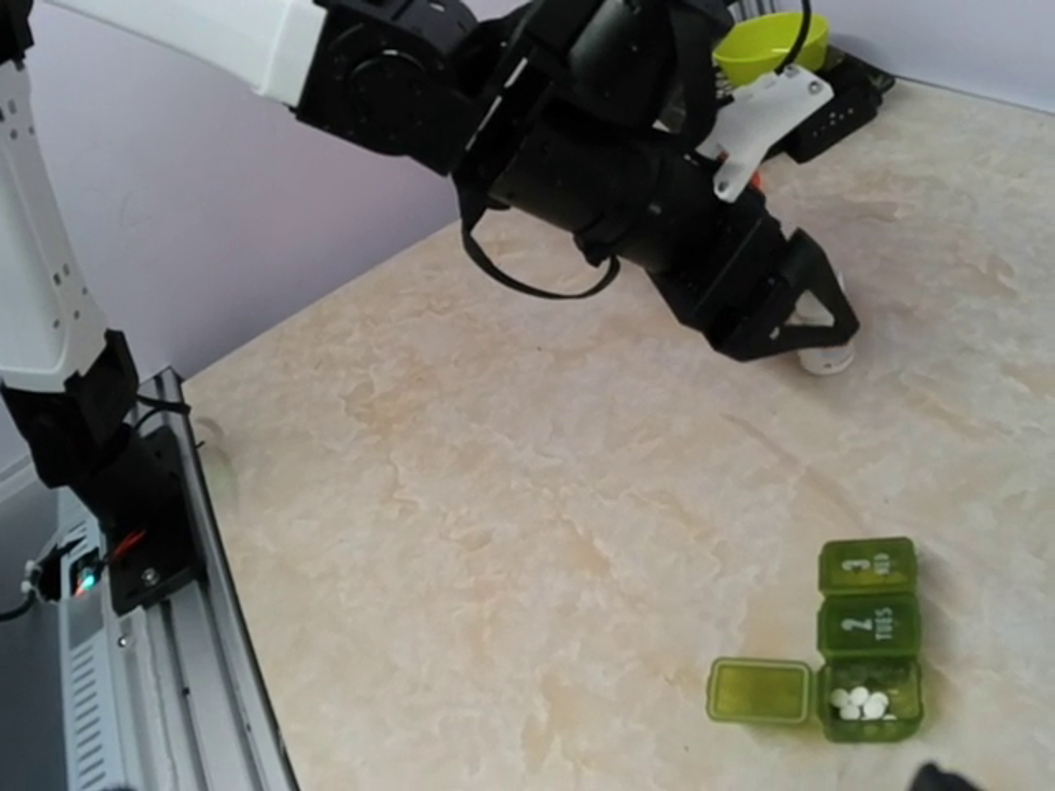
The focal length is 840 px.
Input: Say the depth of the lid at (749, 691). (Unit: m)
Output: Approximately 0.316 m.
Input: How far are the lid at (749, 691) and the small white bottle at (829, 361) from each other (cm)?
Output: 21.5 cm or so.
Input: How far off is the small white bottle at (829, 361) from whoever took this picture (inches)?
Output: It's roughly 18.1 in from the lens.
